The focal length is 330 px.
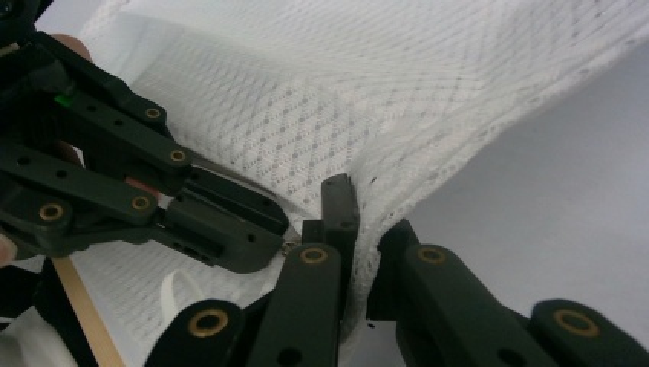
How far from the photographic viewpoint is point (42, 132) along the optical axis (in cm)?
11.3

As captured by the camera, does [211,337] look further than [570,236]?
No

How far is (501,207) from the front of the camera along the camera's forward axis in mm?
122

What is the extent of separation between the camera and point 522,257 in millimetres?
115

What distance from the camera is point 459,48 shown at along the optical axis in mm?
142

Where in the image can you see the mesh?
(306,115)

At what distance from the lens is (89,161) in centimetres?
12.4

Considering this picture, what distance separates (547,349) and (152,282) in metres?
0.171

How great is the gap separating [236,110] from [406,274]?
0.126 m

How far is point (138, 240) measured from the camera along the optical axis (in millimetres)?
111

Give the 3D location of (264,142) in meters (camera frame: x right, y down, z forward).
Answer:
(-0.025, -0.018, 0.142)

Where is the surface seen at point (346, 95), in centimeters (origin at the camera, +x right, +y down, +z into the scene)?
(1.0, -3.9, 14.5)

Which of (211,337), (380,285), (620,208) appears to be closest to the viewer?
(211,337)

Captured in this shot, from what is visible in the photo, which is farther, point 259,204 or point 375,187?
point 259,204

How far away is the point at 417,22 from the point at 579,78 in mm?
93

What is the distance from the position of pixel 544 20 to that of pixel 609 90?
0.115 ft

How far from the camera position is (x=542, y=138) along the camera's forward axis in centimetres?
12.3

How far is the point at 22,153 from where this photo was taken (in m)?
0.097
